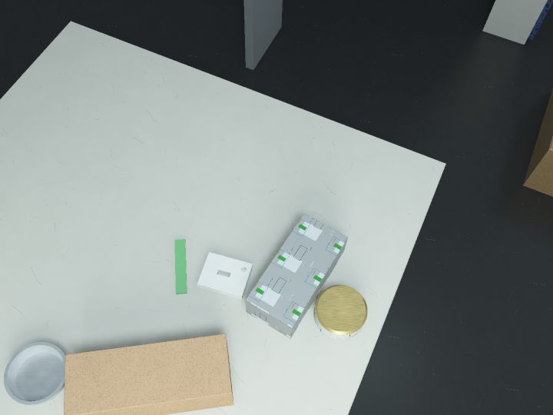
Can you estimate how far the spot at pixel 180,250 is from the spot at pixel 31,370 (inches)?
11.7
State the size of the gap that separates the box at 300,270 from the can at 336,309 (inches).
0.2
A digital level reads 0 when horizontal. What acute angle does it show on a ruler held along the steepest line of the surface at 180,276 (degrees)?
0
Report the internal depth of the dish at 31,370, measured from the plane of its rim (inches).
0.9
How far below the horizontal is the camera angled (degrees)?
60
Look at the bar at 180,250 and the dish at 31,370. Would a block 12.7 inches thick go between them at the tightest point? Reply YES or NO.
NO
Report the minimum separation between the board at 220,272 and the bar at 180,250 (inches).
0.7
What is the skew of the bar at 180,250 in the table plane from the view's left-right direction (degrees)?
84
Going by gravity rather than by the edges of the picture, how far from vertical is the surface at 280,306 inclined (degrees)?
90
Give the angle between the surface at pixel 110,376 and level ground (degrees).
0
